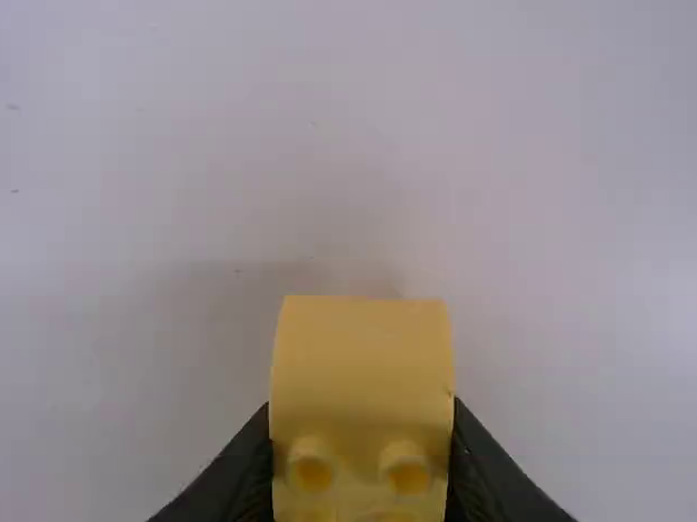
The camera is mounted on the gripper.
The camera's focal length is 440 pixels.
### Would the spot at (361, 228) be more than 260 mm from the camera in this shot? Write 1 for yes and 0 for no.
0

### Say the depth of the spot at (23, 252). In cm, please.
about 11.2 cm

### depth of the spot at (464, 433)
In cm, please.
about 7.4 cm

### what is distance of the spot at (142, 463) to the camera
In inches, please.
about 4.6 in

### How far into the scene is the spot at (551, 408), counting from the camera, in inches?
about 4.6 in

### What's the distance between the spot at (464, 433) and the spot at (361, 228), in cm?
about 5.7 cm

